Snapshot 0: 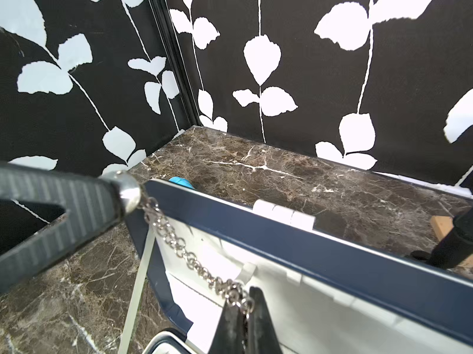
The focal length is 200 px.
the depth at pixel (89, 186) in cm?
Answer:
Around 7.1 centimetres.
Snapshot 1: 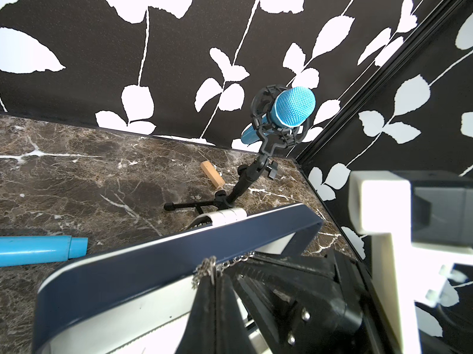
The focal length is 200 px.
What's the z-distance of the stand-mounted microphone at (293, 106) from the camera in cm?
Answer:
Around 26.1 centimetres.
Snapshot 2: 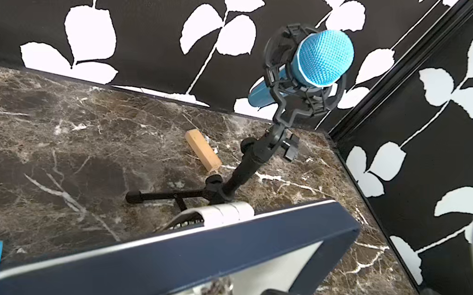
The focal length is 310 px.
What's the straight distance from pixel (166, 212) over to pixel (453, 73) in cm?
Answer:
Around 66.1 centimetres.
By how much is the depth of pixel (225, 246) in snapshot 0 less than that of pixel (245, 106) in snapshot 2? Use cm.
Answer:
56.9 centimetres.
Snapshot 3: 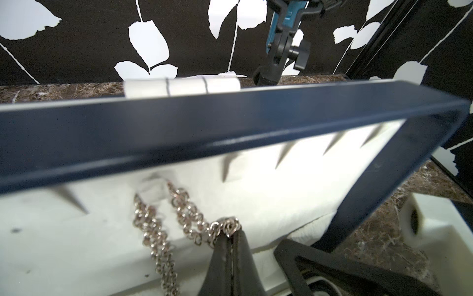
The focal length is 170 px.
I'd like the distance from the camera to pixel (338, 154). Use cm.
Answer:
Around 8.8 centimetres.
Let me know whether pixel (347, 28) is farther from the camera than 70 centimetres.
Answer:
No.
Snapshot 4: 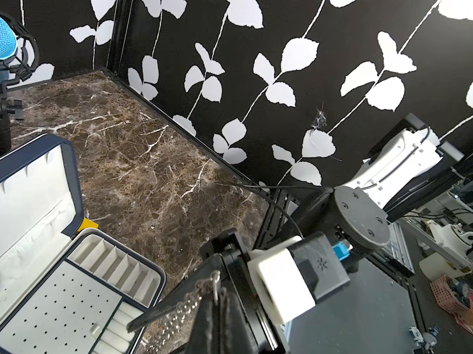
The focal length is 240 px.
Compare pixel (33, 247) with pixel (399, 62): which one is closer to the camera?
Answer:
Pixel (33, 247).
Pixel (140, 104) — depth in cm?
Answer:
Around 75.8 centimetres.
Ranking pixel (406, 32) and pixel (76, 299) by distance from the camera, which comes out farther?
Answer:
Pixel (406, 32).
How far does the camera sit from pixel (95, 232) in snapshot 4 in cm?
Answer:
Around 38.0 centimetres.
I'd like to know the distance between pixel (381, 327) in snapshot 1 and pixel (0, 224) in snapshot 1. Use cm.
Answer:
Around 41.5 centimetres.
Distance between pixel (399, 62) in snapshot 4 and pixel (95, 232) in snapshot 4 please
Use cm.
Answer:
Around 71.1 centimetres.
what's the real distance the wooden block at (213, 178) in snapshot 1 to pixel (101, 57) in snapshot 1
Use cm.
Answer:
Around 33.1 centimetres.
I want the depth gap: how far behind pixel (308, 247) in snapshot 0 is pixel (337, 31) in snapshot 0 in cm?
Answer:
Around 25.6 centimetres.
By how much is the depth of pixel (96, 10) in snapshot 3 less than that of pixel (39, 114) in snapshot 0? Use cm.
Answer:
14.4 centimetres.
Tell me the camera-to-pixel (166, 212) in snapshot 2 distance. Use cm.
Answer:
Around 42.1 centimetres.
